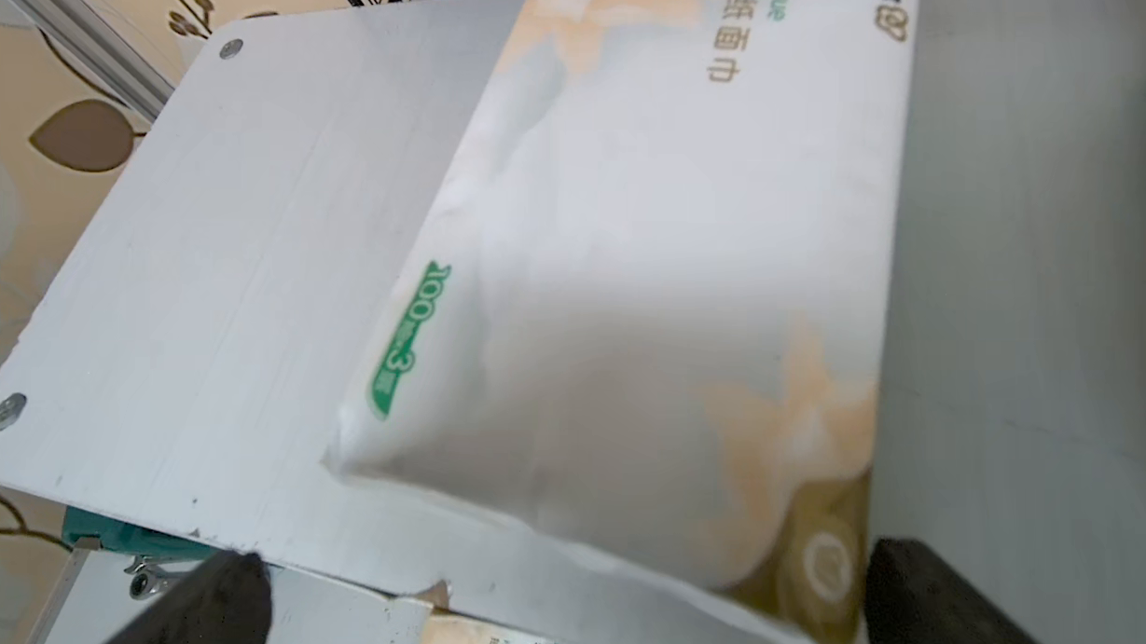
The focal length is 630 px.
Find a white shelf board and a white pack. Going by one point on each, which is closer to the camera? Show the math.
White shelf board: pixel (1082, 466), depth ≈ 12.4 cm
White pack: pixel (622, 362), depth ≈ 9.8 cm
Depths: 9.8 < 12.4
Answer: white pack
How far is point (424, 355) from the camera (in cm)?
10.6
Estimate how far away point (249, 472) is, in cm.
17.4
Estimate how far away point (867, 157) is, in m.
0.106
